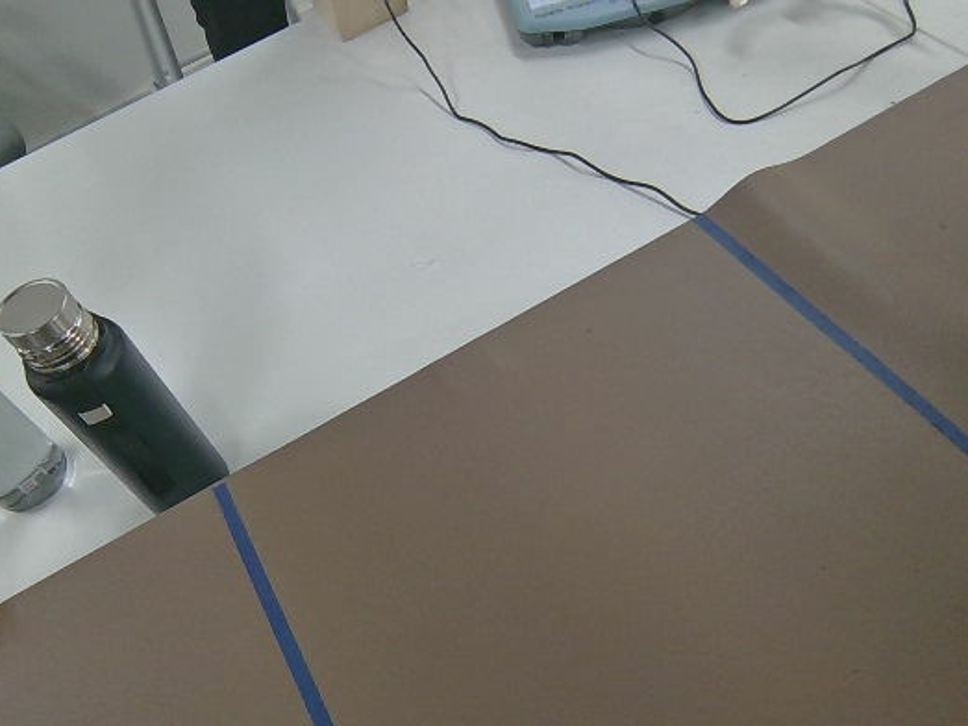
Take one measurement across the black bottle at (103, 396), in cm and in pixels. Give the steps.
Physical size: about 6.6 cm
Endpoints: (69, 425), (145, 361)
Size in pixels = sqrt((145 - 69)^2 + (425 - 361)^2) = 99 px
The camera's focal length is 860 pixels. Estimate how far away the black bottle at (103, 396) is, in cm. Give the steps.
Depth = focal length * physical size / size in pixels = 860 * 6.6 / 99 = 57.3 cm
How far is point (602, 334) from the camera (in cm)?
60.1
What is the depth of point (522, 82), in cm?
94.8
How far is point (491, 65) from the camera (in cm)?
97.6
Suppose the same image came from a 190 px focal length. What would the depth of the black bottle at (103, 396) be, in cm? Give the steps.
Depth = focal length * physical size / size in pixels = 190 * 6.6 / 99 = 12.7 cm
